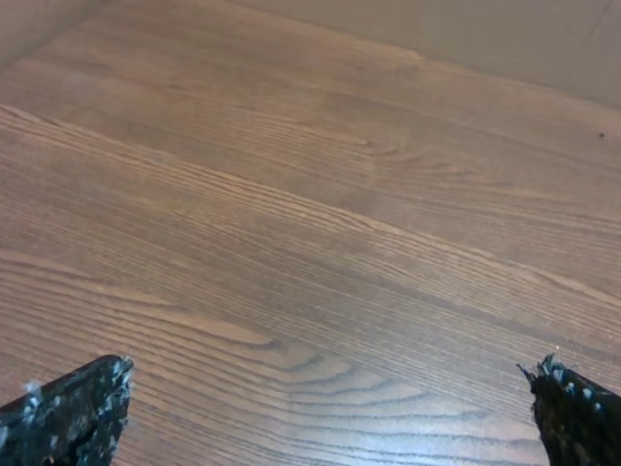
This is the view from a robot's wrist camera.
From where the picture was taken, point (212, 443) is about 30.7 centimetres away.
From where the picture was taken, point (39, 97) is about 53.3 centimetres away.
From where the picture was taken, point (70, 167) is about 46.5 centimetres away.
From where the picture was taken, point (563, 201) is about 48.7 centimetres away.
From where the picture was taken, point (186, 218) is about 43.2 centimetres away.
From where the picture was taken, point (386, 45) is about 68.0 centimetres away.
